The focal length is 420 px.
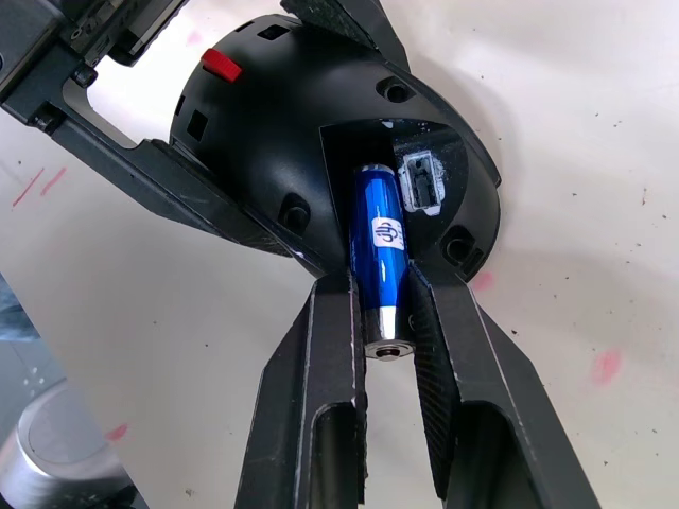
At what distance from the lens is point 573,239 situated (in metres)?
0.112

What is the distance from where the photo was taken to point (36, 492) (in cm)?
26.9

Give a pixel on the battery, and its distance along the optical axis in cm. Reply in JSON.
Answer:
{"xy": [381, 239], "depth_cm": 9.7}

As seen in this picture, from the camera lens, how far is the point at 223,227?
11.0 centimetres

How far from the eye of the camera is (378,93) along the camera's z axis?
0.344ft

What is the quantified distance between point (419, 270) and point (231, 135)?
62mm

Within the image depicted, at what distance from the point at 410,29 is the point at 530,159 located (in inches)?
2.40

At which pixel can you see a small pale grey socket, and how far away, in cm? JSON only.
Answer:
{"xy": [424, 183], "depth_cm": 10.3}

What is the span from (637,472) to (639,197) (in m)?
0.068

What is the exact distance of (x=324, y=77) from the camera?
10.8cm

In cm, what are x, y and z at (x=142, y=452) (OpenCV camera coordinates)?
(-6.4, 6.7, 13.6)

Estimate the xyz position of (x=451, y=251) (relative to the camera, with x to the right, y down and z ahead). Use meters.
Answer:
(0.029, 0.001, 0.106)

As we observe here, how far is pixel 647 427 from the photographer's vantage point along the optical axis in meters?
0.098

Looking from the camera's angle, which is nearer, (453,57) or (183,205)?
(183,205)

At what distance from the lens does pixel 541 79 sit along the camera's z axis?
0.403ft

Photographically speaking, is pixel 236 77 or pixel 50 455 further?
pixel 50 455

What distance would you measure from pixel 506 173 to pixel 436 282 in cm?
5.4

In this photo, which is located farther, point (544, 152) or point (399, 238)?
point (544, 152)

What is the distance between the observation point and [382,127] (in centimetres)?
10.1
